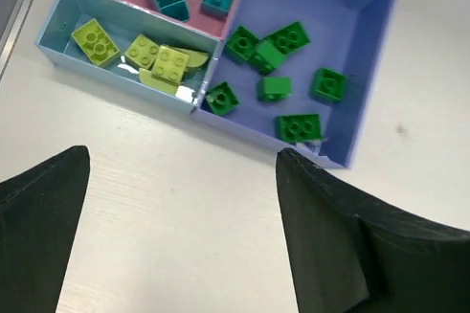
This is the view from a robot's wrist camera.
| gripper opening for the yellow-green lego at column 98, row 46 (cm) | 3.3 |
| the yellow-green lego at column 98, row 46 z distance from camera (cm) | 41.4 |
